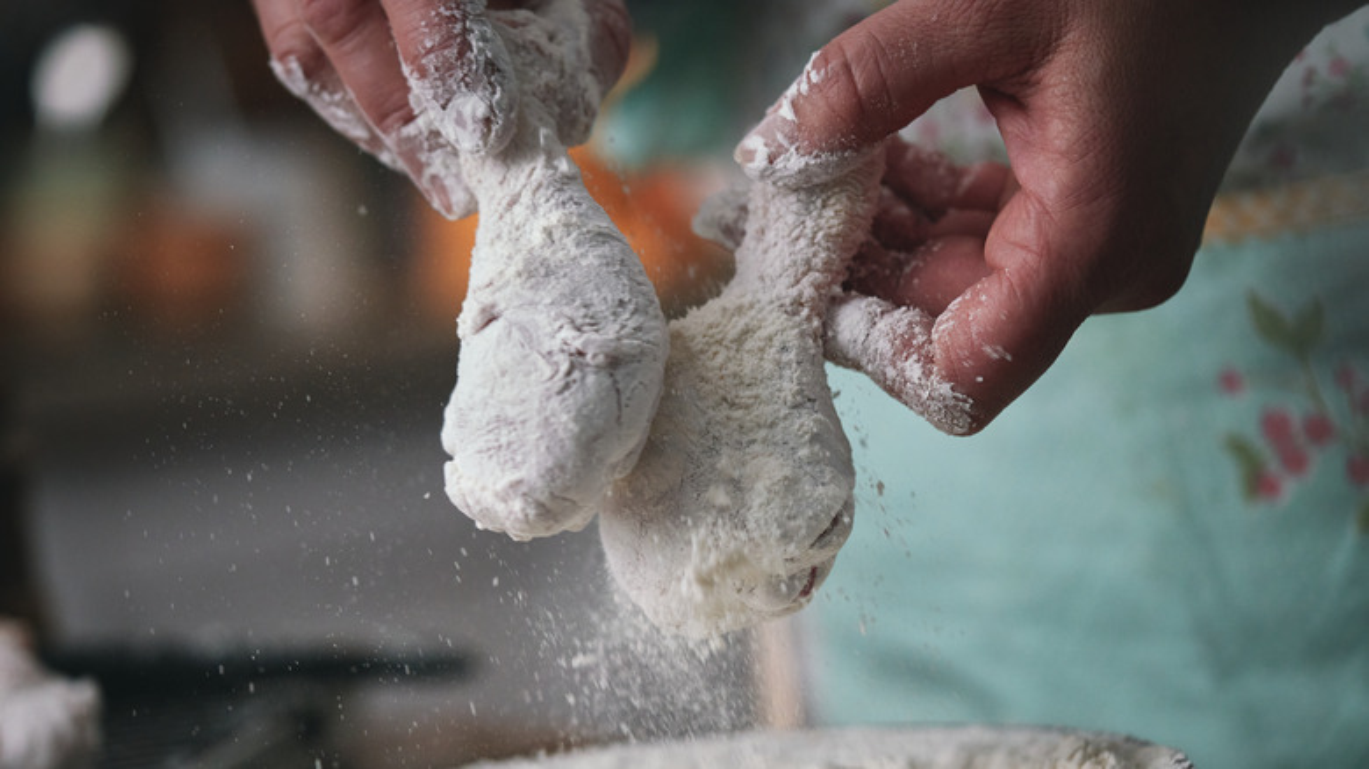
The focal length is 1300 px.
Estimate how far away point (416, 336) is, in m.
0.365
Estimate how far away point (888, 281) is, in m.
0.292
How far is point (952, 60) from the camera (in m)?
0.251
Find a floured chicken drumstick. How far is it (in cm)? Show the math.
Pixel: (748, 429)
Edges: (688, 632), (853, 158)
Apparent span = sqrt((853 - 688)^2 + (632 - 158)^2) = 502 px
True span: about 10.0 cm
Distance from the camera = focal length * true span / apparent span = 1300 * 10.0 / 502 = 25.9 cm
